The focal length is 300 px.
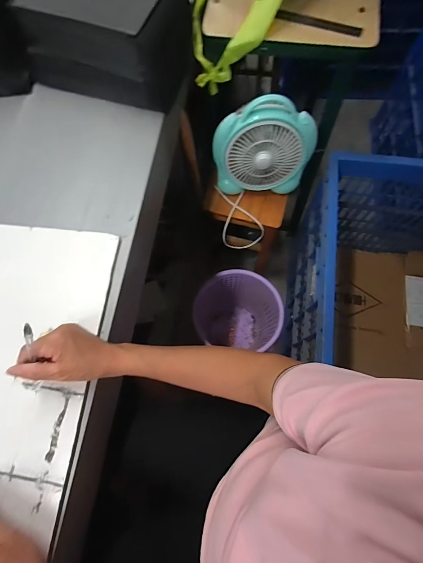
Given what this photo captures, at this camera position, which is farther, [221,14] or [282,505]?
[221,14]

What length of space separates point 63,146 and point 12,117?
0.115 meters

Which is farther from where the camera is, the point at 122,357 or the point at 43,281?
the point at 43,281

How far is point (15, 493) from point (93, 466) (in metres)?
0.130

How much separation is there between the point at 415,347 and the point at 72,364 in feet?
3.886

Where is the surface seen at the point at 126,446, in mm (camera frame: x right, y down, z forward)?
(-147, 287, 502)

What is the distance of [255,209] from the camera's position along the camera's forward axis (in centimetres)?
86.5

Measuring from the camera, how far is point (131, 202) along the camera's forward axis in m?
0.522

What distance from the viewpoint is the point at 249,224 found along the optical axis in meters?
0.863

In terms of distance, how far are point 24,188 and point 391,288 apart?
119.6cm

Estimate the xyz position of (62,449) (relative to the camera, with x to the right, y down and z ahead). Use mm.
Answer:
(-201, 226, 385)

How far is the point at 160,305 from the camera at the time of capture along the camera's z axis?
98.7 centimetres

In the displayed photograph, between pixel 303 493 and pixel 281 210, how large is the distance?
0.716 metres

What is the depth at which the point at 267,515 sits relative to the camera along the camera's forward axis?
0.880 feet

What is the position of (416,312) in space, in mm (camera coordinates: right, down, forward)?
(751, 117, 1147)

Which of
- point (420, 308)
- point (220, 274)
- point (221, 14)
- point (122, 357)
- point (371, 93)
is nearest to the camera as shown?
point (122, 357)

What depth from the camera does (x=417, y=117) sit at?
3.551 feet

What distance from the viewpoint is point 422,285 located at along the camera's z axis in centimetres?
118.1

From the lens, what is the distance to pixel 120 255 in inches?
19.07

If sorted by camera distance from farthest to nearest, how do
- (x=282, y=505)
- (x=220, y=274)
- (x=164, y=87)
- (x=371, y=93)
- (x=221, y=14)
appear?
(x=371, y=93), (x=220, y=274), (x=221, y=14), (x=164, y=87), (x=282, y=505)

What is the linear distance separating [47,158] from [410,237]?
118.3 centimetres

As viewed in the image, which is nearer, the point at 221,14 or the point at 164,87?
the point at 164,87

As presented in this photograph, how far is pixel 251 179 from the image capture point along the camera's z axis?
0.821m
